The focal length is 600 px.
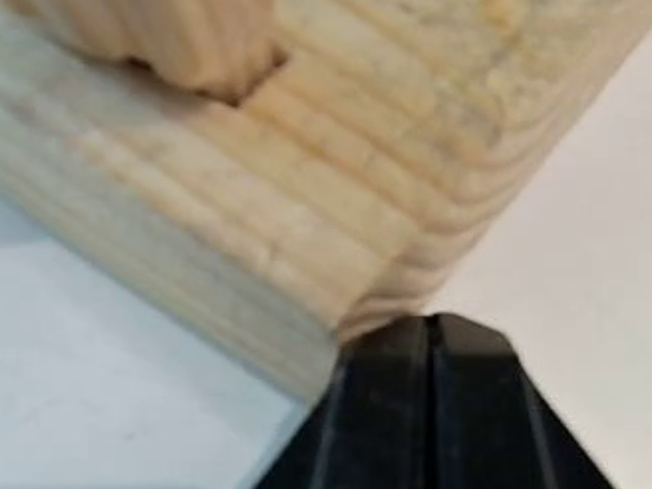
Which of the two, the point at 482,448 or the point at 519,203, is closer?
the point at 482,448

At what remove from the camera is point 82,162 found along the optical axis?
0.092 meters

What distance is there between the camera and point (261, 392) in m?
0.095

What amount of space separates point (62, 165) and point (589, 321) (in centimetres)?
8.6

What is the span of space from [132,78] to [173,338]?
1.60 inches

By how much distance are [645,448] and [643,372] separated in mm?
13

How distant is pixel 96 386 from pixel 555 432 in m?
0.071

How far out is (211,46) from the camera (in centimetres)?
8.8

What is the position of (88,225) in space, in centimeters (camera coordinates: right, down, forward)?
(-3.7, -0.3, 10.3)

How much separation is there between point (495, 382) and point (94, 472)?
61 mm

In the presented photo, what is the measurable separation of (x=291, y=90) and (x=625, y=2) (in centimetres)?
6.8

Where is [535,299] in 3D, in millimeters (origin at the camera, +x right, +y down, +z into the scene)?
(36, 9, 99)

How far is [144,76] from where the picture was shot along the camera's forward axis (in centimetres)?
10.0

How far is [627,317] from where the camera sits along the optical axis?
0.322 feet

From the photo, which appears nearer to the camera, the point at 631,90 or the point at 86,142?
the point at 86,142

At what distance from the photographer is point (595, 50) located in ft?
0.364

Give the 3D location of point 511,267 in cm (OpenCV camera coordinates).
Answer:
(3.2, 0.4, 10.2)

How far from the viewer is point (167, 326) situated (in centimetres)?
10.3

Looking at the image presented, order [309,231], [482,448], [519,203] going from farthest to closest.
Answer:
1. [519,203]
2. [309,231]
3. [482,448]

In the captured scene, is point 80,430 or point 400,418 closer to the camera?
point 400,418

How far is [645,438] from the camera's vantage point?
3.45 inches

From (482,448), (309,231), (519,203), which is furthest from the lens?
(519,203)

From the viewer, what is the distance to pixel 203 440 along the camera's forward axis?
9.2 cm
